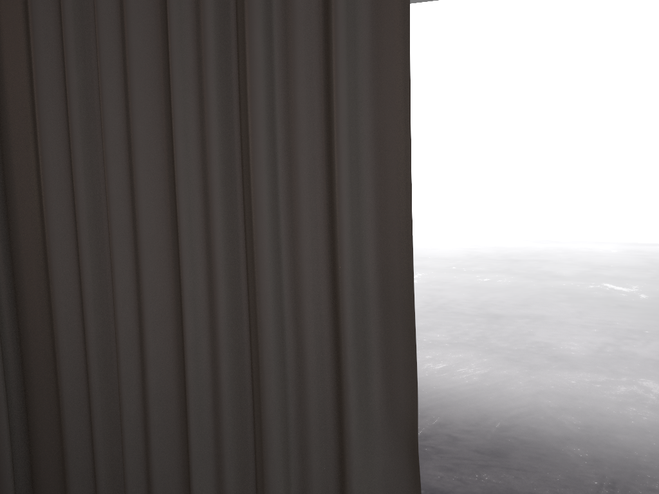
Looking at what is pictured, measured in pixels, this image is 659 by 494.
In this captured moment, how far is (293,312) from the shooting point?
0.71m

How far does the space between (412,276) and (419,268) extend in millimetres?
4783

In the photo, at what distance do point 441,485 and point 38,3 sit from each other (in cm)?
170

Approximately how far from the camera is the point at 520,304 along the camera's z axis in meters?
3.97

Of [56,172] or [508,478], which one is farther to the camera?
[508,478]

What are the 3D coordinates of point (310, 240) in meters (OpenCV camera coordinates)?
(-0.02, 0.03, 0.69)

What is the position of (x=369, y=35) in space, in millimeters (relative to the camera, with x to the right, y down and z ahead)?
(43, -201, 624)

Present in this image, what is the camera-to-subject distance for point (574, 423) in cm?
220

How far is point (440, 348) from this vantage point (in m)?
3.09

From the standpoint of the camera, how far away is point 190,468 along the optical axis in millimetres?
765

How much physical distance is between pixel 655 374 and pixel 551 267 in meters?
2.67

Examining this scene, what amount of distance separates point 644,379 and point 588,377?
0.80 feet

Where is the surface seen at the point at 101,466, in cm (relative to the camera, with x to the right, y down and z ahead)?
(-34, 37, 84)

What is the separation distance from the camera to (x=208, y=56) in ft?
2.32

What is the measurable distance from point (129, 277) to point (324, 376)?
0.30 m

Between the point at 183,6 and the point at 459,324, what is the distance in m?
3.11

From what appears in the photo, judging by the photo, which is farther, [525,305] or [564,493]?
[525,305]

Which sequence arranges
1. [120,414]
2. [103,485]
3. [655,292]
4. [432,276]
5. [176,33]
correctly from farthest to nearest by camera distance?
[432,276], [655,292], [103,485], [120,414], [176,33]

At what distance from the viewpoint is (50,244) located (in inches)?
32.5

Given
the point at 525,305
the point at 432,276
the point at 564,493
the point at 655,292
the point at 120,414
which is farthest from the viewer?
the point at 432,276

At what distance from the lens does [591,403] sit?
2368mm

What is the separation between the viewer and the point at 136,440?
0.80m

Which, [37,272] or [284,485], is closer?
[284,485]
